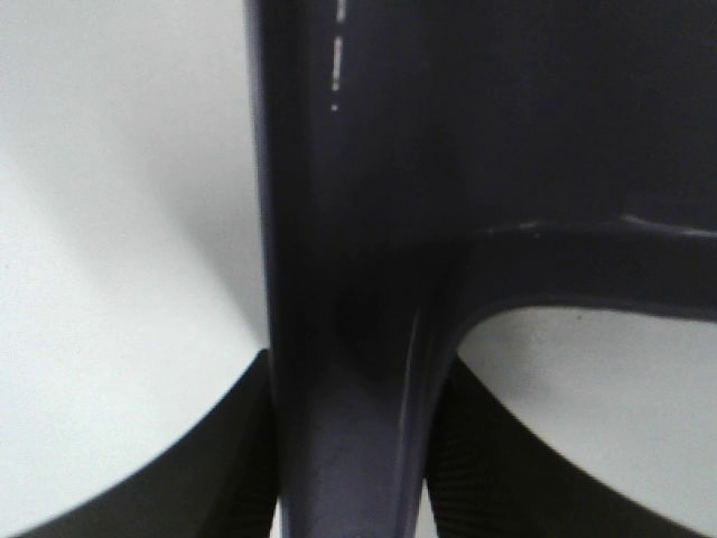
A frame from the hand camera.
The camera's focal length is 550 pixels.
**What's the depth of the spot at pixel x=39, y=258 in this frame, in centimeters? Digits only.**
13

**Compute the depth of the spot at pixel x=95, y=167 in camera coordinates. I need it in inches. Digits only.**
5

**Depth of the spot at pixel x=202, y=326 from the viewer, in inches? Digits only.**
5

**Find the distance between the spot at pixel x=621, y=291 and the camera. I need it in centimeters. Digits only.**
13

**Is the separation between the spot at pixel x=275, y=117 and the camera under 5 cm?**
No

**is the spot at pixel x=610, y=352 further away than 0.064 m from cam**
Yes

